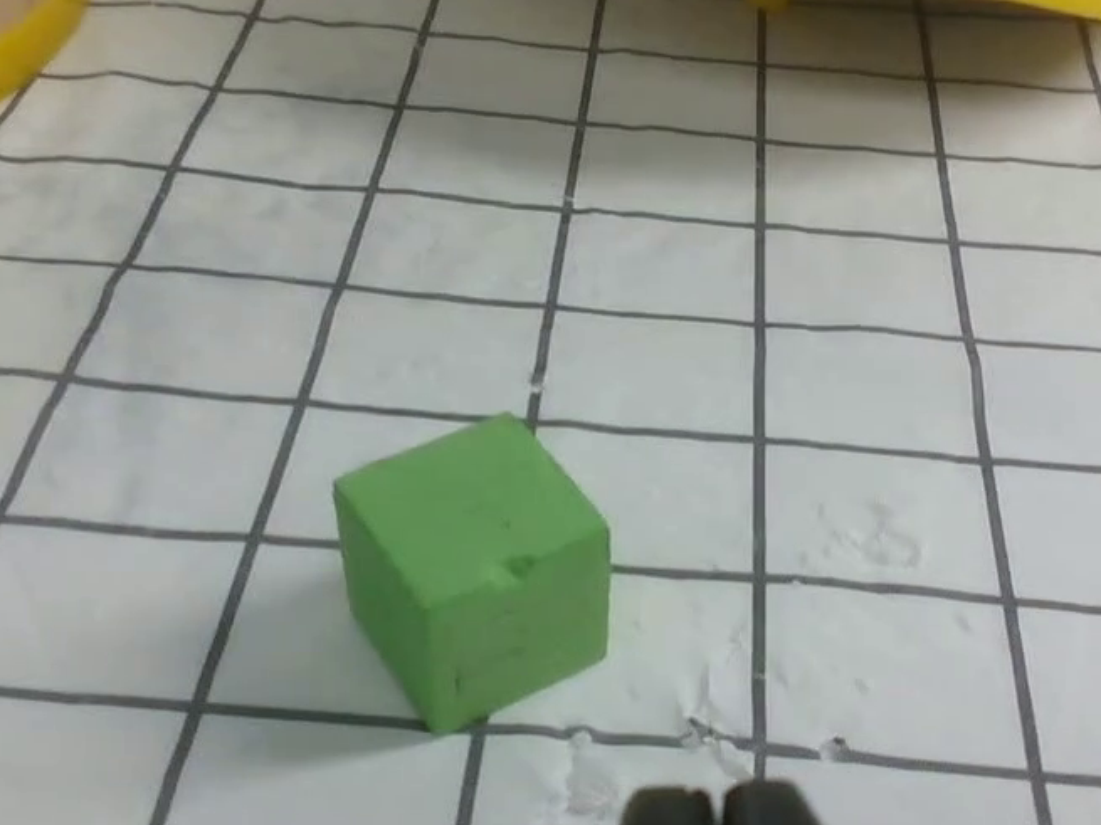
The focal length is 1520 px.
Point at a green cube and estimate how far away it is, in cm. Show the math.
Location: (464, 516)
Endpoints: (421, 446), (537, 689)
Apparent size = √((537 - 421)² + (689 - 446)²) = 269 px
Physical size ≈ 4.6 cm
Distance from the camera = focal length × physical size / apparent size = 1520 × 4.6 / 269 = 26.0 cm
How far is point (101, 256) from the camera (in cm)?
34.7
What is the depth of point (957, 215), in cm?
38.0
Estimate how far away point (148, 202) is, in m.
0.364
